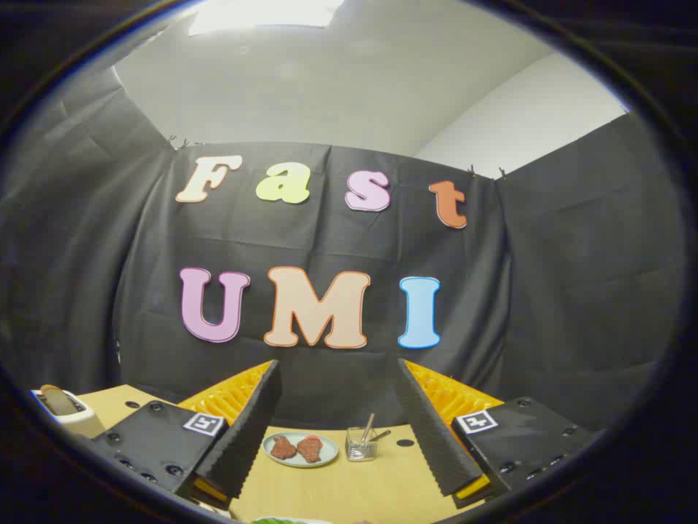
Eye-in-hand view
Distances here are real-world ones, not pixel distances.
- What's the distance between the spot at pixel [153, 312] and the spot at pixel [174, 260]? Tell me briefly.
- Looks like 26.1 cm.
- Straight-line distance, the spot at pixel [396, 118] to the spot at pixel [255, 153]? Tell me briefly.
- roughly 131.4 cm
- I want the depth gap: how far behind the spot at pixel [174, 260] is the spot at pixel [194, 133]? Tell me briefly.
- by 75.5 cm
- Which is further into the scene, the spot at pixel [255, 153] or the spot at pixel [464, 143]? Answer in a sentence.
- The spot at pixel [464, 143] is deeper.
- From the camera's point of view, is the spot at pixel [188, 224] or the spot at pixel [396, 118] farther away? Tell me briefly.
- Probably the spot at pixel [396, 118].
